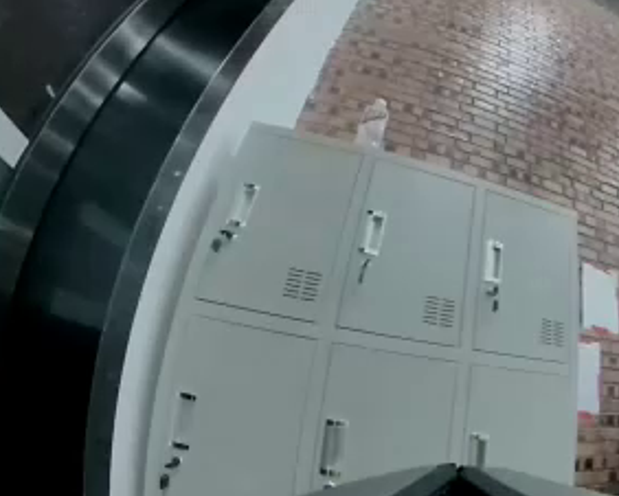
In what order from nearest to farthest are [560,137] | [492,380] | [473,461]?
[473,461], [492,380], [560,137]

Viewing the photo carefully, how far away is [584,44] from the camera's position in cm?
169.4

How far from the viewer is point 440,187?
75.8 centimetres

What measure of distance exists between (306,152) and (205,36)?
0.350 metres

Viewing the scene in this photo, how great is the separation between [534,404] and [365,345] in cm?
39.2

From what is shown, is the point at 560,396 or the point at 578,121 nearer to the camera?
the point at 560,396

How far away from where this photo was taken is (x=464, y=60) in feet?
5.098

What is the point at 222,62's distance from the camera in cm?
70.1

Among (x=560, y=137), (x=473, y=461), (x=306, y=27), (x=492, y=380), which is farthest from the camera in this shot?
(x=560, y=137)

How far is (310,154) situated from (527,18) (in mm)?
2190

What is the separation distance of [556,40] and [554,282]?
2115 millimetres

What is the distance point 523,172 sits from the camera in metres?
1.252

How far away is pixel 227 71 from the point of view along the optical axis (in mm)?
723

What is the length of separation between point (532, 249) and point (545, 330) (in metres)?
0.209

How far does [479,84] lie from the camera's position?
58.15 inches

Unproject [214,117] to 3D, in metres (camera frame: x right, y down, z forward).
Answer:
(-0.208, -0.267, 0.733)

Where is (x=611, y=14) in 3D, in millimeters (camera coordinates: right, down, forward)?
(2466, -2431, 1964)

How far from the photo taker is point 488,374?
576 millimetres

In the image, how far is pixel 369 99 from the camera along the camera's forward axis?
1.445 m

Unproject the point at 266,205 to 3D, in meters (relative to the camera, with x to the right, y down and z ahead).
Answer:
(-0.093, -0.092, 0.770)

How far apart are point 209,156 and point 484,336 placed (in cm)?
72.8

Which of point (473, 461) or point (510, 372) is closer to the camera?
point (473, 461)

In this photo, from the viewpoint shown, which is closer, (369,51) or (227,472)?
(227,472)
